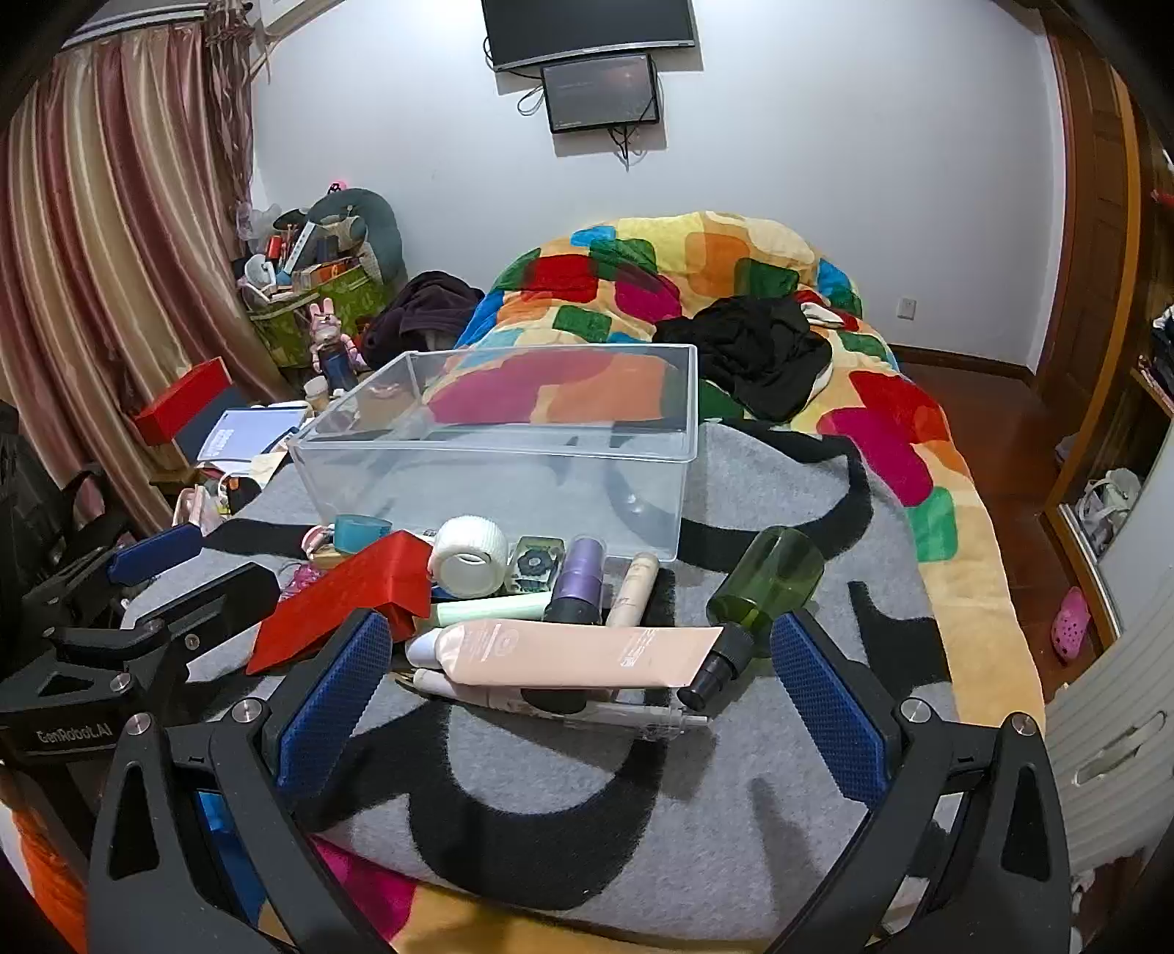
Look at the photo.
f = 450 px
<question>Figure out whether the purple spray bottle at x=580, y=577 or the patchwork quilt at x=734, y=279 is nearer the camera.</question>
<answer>The purple spray bottle is the nearer one.</answer>
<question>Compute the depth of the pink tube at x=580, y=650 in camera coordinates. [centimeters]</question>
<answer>14.2 centimeters or so.</answer>
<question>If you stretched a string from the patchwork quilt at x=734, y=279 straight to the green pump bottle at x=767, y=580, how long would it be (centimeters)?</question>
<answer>81.4 centimeters</answer>
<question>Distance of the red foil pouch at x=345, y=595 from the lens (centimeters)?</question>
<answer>It's about 19.5 centimeters away.</answer>
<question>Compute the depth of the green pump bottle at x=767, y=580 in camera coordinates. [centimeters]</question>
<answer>Roughly 18.3 centimeters.</answer>
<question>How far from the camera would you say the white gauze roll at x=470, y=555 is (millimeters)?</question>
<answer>213 millimeters or so.</answer>
